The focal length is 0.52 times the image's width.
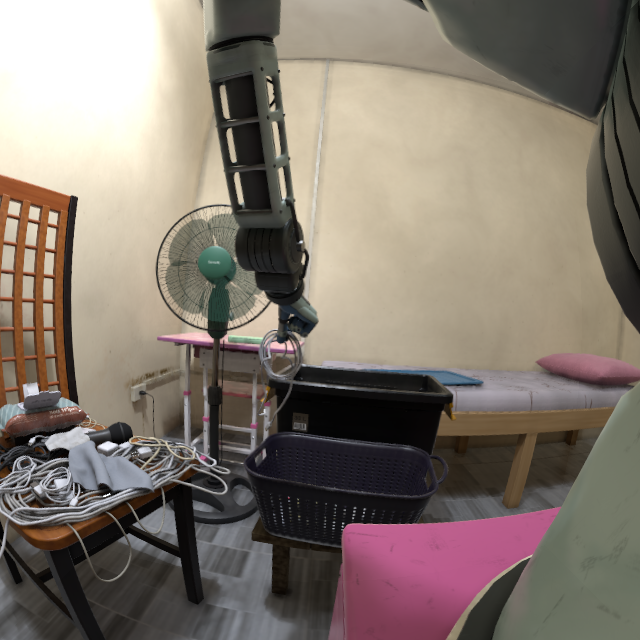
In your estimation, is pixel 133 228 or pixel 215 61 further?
pixel 133 228

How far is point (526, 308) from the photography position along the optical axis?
1.85 m

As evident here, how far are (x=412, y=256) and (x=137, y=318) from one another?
1.53 meters

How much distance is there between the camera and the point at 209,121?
1.89m

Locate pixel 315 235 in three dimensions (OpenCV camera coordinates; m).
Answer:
(-0.026, -0.492, 1.899)

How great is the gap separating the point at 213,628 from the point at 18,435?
0.62 metres

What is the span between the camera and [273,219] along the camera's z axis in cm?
40.7

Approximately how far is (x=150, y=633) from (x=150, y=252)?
1.54m

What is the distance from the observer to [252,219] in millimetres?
414

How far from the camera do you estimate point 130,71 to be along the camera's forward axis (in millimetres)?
969

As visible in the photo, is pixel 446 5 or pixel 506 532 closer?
pixel 446 5

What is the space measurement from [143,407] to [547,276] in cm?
254.5

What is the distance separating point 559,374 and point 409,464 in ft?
4.66

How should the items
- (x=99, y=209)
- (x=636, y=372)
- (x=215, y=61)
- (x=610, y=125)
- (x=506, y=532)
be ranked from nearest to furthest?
1. (x=610, y=125)
2. (x=506, y=532)
3. (x=215, y=61)
4. (x=99, y=209)
5. (x=636, y=372)

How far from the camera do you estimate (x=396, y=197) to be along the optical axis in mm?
1880

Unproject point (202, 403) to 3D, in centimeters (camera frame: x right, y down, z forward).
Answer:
(-72.8, 51.7, 193.4)

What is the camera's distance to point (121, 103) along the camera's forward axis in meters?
0.99

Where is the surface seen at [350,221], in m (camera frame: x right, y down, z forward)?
(0.179, -0.577, 1.891)

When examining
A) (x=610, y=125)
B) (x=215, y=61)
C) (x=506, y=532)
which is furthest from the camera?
(x=215, y=61)

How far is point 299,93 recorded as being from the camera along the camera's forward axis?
6.213 feet

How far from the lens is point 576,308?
1839 millimetres

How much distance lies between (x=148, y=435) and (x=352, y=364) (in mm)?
1163

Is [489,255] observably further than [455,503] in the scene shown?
Yes
